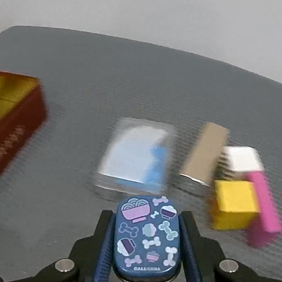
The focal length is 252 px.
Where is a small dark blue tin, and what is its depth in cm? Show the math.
Position in the image: (148, 240)
Opposite edges: (115, 240), (179, 240)
Apparent size = 179 - 115 = 64 px
Real size ≈ 2.6 cm
Depth = focal length · real size / apparent size = 252 · 2.6 / 64 = 10.2 cm
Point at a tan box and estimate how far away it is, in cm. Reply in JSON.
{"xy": [204, 157], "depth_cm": 22.9}
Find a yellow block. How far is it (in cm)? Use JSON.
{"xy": [235, 205], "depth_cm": 18.2}
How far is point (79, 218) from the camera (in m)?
0.20
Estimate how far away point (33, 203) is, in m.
0.21
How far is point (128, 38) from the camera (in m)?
0.44
